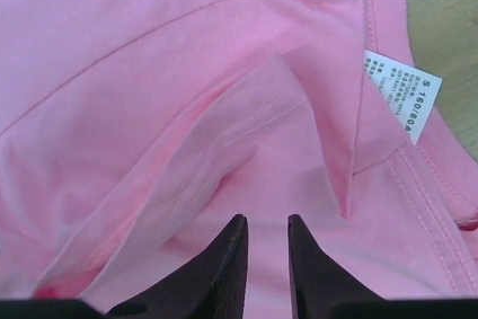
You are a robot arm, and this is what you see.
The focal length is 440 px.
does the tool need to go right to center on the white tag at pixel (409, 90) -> Yep
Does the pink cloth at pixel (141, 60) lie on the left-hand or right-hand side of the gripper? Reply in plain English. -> To reach the pink cloth at pixel (141, 60), the hand has to go left.
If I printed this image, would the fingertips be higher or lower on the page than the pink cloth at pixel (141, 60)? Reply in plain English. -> The fingertips are lower in the image.
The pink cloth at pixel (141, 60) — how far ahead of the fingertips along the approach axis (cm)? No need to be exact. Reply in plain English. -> In the gripper's forward direction, the gap from the tips to the pink cloth at pixel (141, 60) measures 8 cm.
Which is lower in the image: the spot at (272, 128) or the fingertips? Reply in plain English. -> The fingertips are lower in the image.
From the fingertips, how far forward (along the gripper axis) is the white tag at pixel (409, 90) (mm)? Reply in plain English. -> To be level with the white tag at pixel (409, 90), the gripper must still advance 63 mm.
